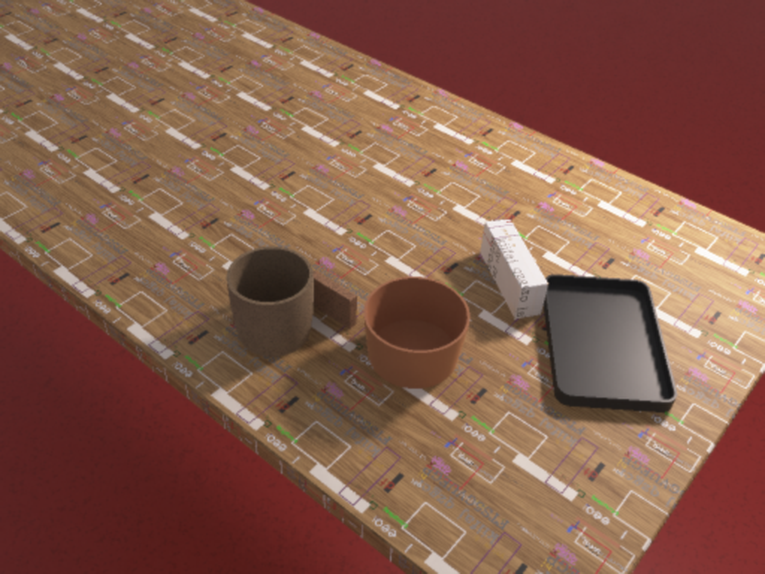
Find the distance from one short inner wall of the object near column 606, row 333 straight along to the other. About 196 mm.
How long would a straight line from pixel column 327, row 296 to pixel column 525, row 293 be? About 242 mm.
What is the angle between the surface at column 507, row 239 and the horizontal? About 1°.
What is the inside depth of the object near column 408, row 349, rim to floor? About 65 mm.
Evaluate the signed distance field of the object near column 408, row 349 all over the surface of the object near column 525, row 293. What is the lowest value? About 85 mm.
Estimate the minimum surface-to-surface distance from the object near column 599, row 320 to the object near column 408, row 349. About 109 mm.
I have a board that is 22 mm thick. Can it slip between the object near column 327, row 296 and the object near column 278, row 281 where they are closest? Nope.
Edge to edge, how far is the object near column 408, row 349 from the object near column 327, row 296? About 24 mm.
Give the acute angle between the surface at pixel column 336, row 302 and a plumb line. About 1°.
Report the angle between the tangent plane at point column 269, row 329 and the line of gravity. About 3°.
